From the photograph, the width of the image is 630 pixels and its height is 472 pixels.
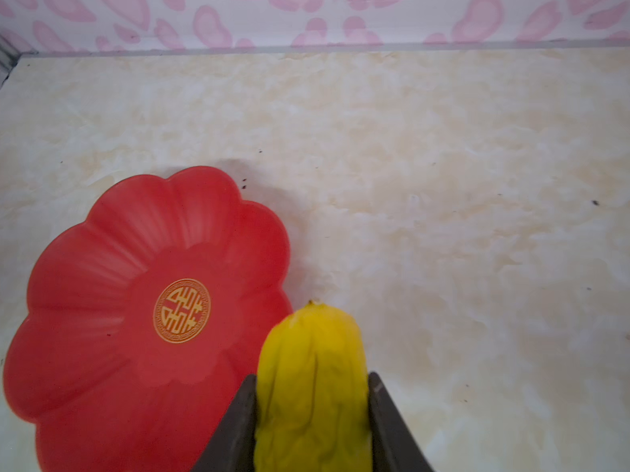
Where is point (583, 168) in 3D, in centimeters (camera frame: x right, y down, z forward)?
(27.9, -6.6, 28.6)

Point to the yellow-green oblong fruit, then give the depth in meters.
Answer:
(311, 341), 0.080 meters

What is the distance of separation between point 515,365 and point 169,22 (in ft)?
1.945

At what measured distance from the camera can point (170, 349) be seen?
25.5 centimetres

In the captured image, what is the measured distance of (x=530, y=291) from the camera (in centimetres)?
25.0

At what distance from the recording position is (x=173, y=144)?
0.349 meters

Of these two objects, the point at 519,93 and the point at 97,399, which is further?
the point at 519,93

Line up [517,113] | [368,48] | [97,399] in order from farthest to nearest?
[368,48], [517,113], [97,399]

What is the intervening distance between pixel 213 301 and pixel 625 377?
35.7 centimetres

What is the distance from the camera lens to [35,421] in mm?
199

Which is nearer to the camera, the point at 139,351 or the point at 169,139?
the point at 139,351

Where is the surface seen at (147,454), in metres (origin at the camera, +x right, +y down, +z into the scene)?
(-0.125, 0.152, 0.196)

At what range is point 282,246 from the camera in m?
0.231

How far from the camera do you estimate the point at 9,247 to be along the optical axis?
31.7 centimetres

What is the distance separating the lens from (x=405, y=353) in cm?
24.0

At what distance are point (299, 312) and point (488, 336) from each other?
0.225m

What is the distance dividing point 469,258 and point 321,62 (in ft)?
1.002

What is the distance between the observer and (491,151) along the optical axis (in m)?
0.303
